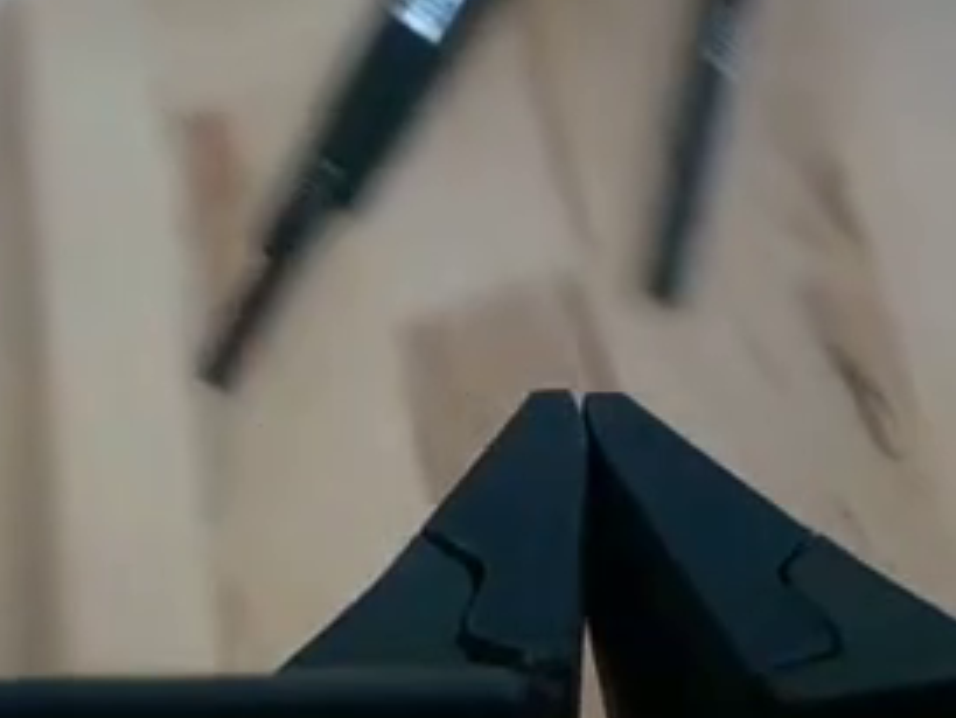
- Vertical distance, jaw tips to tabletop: 8.8 cm
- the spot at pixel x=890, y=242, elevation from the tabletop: 0.0 cm
